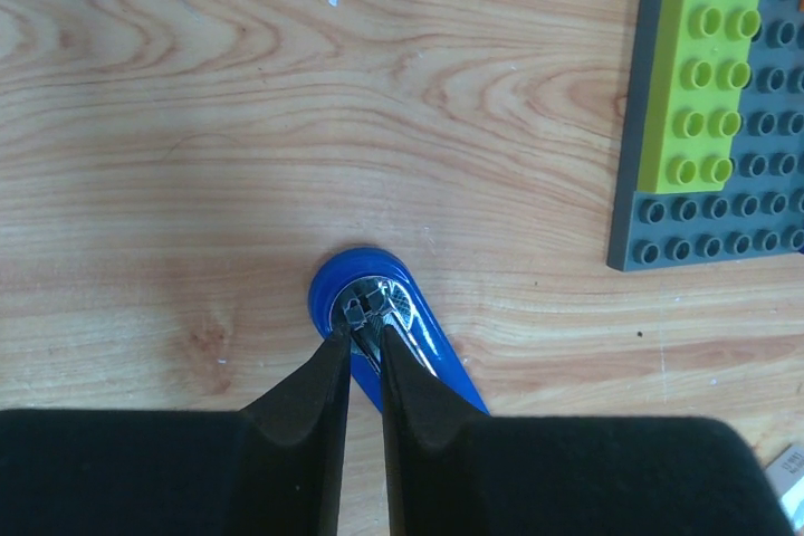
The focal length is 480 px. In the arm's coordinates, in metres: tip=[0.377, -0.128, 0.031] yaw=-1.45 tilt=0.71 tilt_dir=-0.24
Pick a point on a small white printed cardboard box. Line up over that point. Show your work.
Small white printed cardboard box: at (798, 475)
Spot straight below the gripper: (345, 311)
Gap right in the image ≈ 0.246 m
Gap up in the image ≈ -0.104 m
Image right, in the arm's axes = (cos(yaw), sin(yaw)) = (cos(-1.45), sin(-1.45)) = (0.121, -0.993)
Image up, in the arm's axes = (-sin(yaw), cos(yaw)) = (0.993, 0.121)
Move = gap right · image right + gap up · image up = 0.246 · (0.121, -0.993) + (-0.104) · (0.993, 0.121) = (-0.074, -0.257) m
New position = tip + move = (0.377, -0.128) + (-0.074, -0.257) = (0.303, -0.385) m
Distance to move = √((-0.074)² + (-0.257)²) = 0.267 m
Already lined up (within 0.02 m)? 0.267 ≥ 0.02, so no
